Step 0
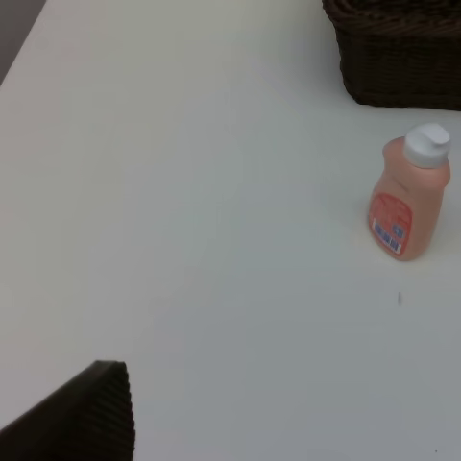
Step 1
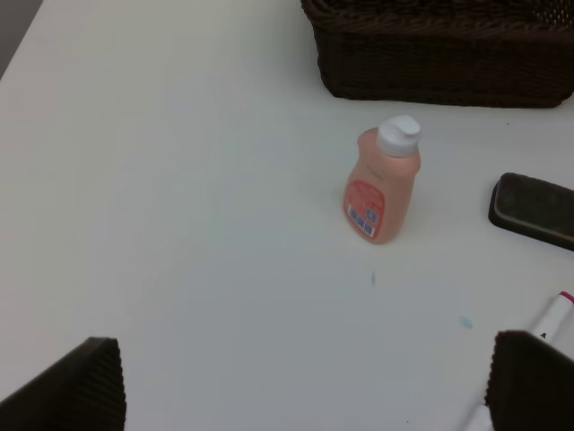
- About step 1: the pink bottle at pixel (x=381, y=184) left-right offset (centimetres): 5.8 to the right
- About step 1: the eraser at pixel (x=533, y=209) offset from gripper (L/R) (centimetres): 19.1 to the right
